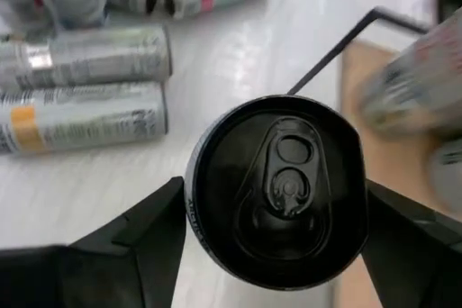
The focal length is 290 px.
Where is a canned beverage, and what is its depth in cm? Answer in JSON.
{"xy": [36, 122], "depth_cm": 24.0}
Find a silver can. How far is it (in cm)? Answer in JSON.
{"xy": [74, 1], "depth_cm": 25.6}
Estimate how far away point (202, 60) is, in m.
0.363
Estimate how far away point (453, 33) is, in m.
0.150
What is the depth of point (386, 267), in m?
0.080
